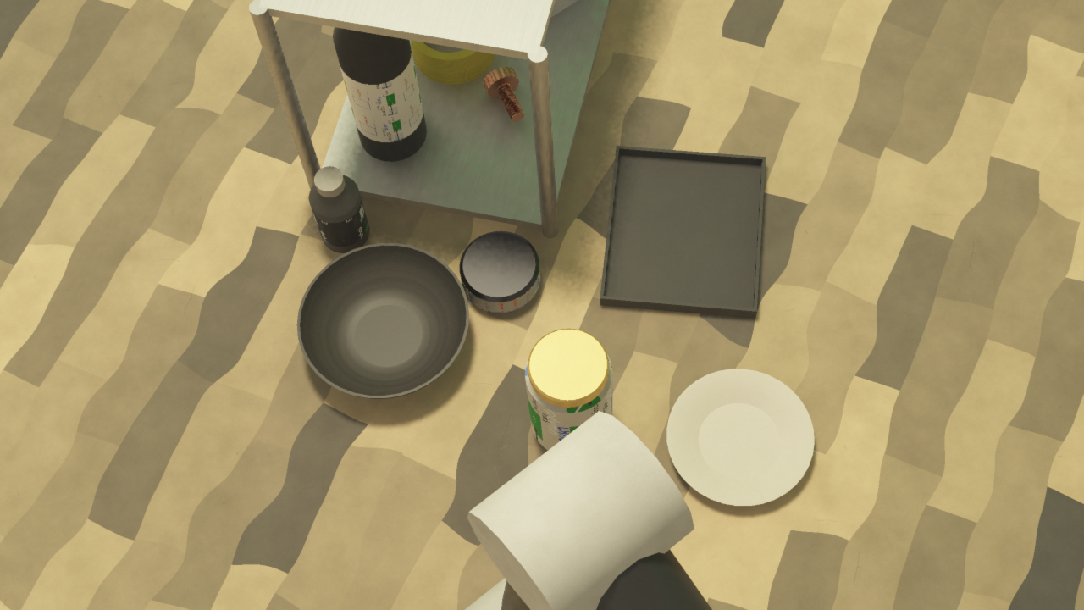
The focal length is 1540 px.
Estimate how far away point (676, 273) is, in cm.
165.3
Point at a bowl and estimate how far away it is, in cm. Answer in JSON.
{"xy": [383, 320], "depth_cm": 164.0}
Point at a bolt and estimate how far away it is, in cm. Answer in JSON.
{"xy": [504, 90], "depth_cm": 172.5}
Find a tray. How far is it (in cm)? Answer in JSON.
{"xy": [684, 232], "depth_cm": 167.4}
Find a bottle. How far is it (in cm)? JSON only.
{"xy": [338, 210], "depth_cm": 160.9}
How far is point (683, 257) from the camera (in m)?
1.661
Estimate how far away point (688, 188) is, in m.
1.698
